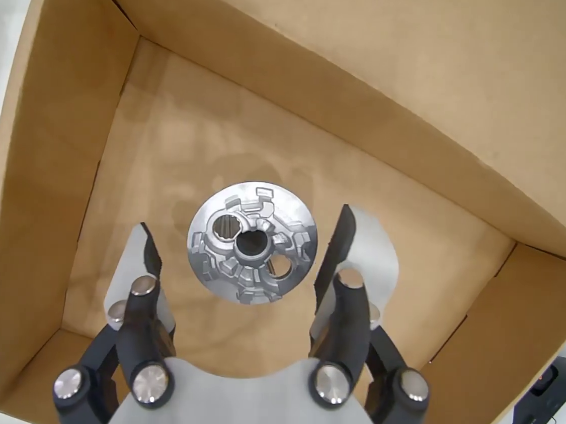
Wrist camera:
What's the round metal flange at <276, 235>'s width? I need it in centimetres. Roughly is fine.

7 centimetres

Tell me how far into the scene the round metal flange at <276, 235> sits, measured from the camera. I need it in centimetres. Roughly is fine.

12 centimetres

